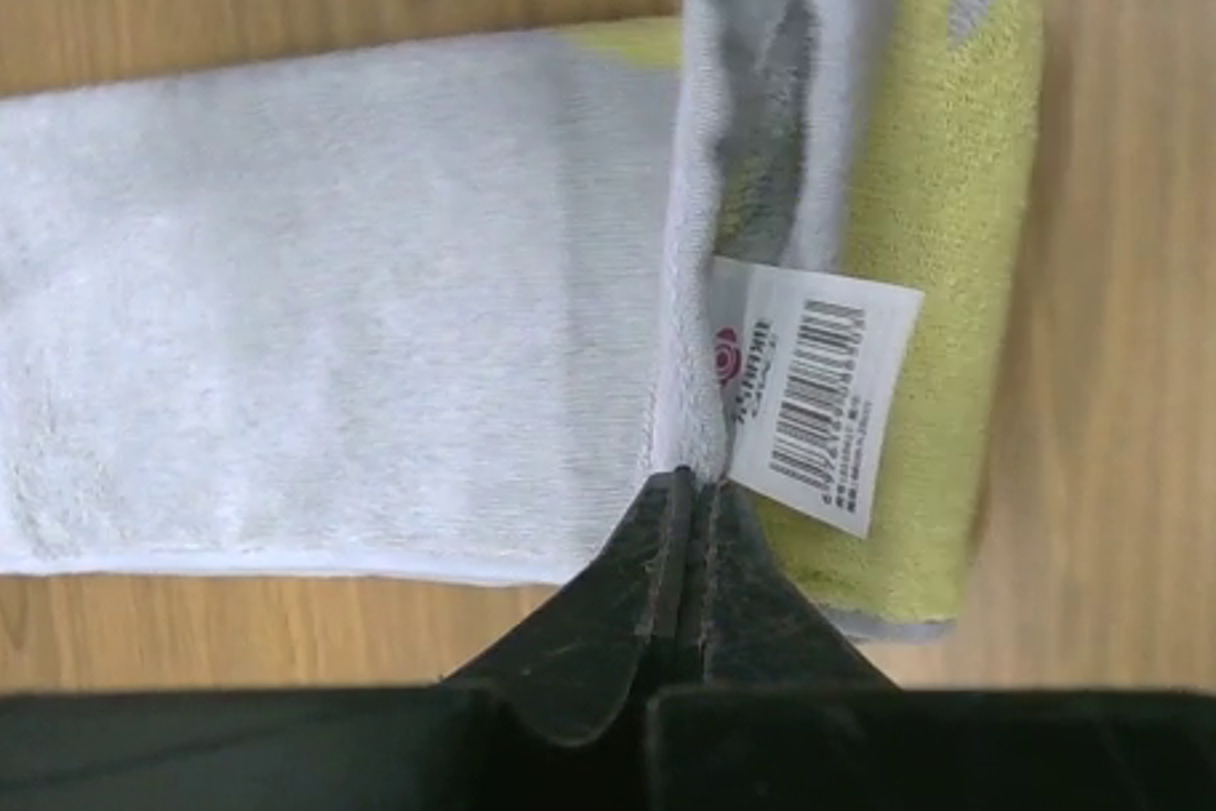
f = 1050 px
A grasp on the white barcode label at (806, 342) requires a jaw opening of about 2.4 cm.
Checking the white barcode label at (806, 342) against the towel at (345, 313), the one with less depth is the white barcode label.
